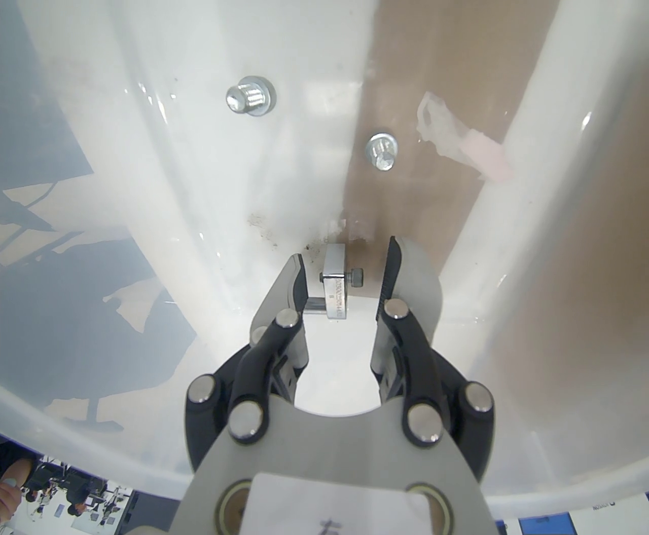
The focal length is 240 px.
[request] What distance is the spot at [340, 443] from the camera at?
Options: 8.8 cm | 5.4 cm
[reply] 5.4 cm
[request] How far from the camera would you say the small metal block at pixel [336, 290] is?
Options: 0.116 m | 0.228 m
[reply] 0.116 m
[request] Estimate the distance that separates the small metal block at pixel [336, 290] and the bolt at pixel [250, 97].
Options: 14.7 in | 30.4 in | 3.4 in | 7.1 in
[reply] 3.4 in
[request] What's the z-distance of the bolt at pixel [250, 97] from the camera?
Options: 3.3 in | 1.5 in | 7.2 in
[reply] 3.3 in
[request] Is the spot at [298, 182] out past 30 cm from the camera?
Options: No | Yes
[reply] No
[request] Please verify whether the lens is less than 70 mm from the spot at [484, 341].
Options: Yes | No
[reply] No
